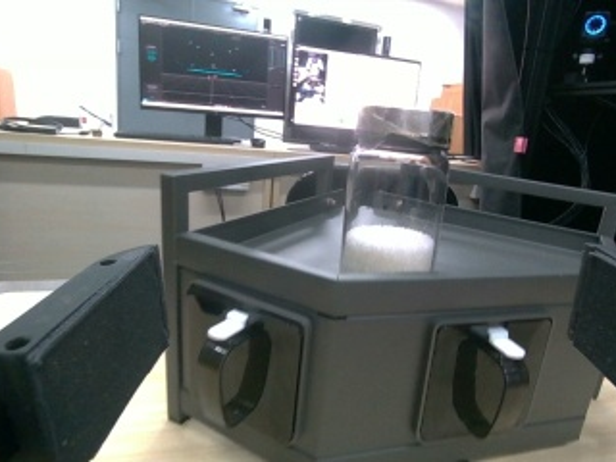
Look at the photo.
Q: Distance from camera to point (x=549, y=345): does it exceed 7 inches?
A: Yes.
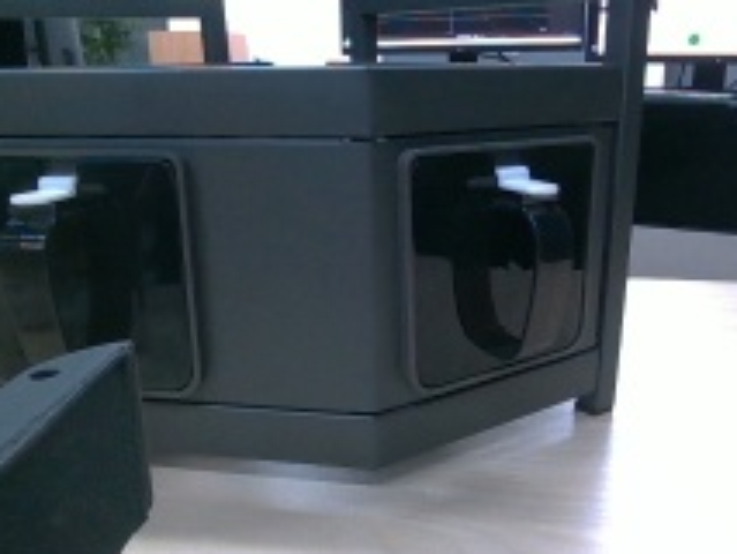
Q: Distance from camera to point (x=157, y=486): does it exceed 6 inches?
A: Yes.
